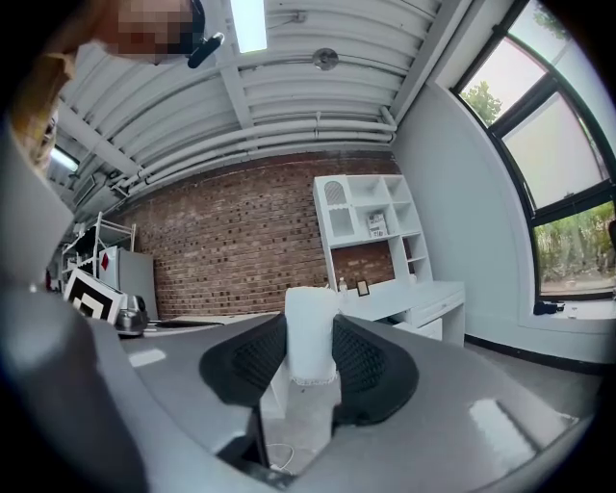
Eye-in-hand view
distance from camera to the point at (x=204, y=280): 1.3 metres
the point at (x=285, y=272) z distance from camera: 1.4 metres
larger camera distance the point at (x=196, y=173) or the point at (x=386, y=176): the point at (x=196, y=173)
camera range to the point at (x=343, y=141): 1.6 metres
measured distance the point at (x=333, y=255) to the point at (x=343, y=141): 1.4 metres
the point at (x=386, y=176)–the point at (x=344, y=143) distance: 0.7 metres
